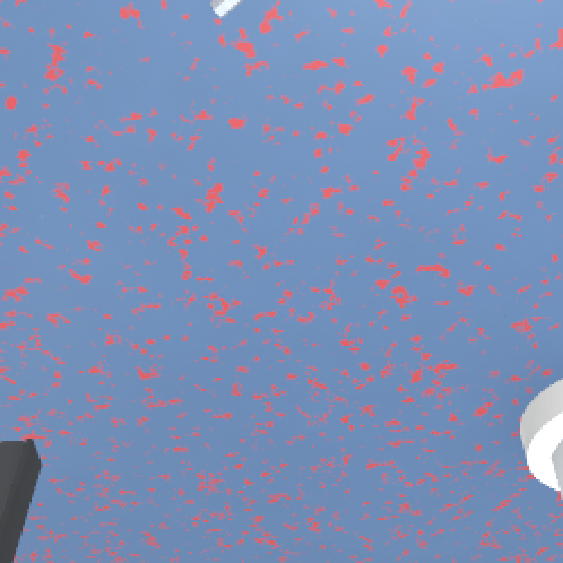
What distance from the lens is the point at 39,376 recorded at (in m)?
0.404

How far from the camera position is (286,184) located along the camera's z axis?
1.043ft

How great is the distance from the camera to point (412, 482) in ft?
1.547

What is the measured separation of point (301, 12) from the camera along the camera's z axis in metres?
0.265

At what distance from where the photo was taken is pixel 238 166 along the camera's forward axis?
0.312m

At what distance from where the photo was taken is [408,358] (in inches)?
15.50

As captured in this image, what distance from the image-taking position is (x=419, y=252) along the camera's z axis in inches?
13.54

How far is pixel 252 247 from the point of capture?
0.342 m
